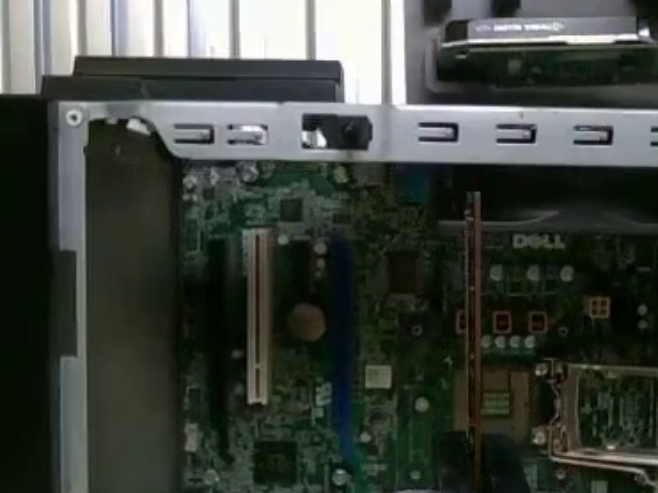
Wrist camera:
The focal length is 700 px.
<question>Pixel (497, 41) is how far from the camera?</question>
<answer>28.3 cm</answer>
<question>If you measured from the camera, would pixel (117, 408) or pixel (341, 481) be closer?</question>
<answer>Pixel (117, 408)</answer>
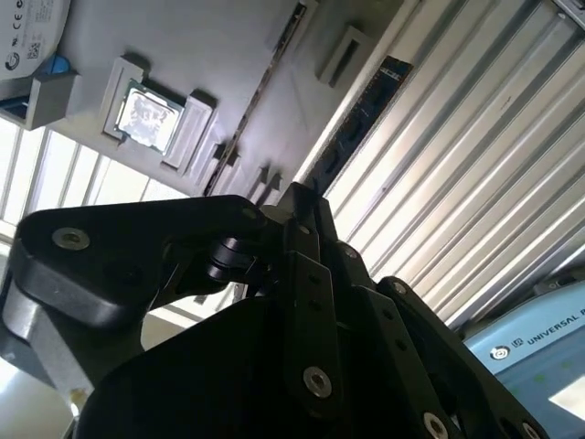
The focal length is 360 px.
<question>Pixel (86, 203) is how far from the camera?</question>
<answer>29.0 cm</answer>
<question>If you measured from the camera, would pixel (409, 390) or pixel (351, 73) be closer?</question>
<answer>Pixel (409, 390)</answer>
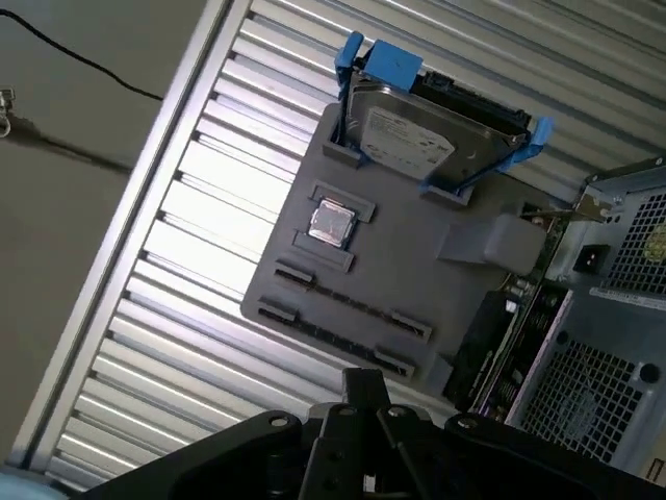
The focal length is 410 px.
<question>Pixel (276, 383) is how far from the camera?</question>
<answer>37.2 cm</answer>
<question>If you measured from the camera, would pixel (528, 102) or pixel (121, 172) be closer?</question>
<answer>Pixel (528, 102)</answer>
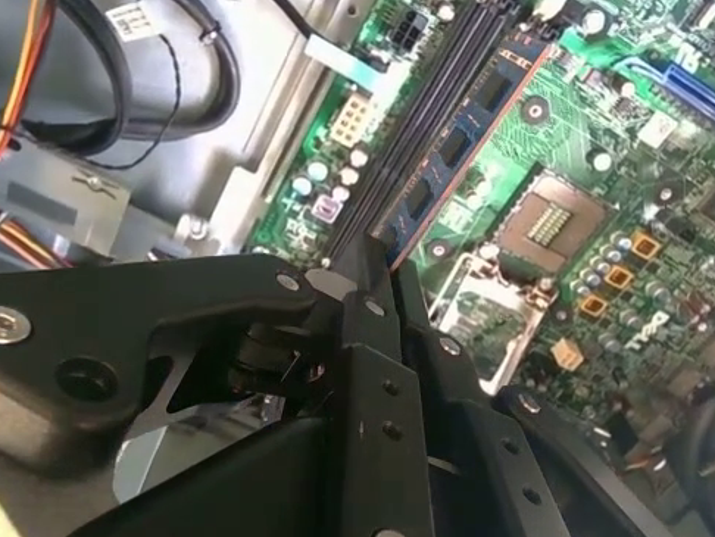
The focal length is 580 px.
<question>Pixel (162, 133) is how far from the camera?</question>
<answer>25.4 cm</answer>
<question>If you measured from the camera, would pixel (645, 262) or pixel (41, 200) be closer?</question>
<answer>Pixel (41, 200)</answer>
